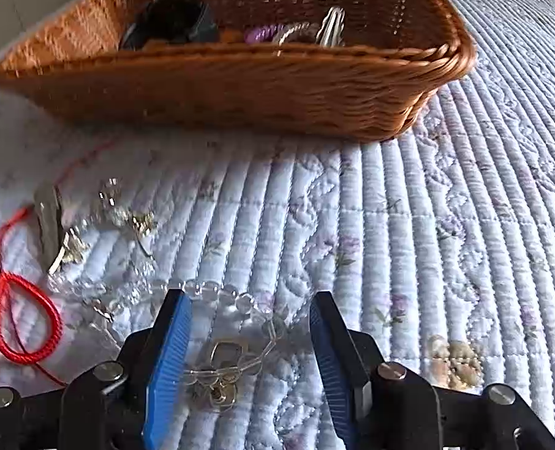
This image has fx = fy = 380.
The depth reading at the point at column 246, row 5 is 272 mm.
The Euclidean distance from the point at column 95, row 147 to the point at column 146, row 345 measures 165 mm.
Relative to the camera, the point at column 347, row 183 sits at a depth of 175 mm.
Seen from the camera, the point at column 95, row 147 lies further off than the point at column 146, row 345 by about 121 mm.
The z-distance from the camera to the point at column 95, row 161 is 201 mm.
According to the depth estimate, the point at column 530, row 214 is 155 mm from the camera.
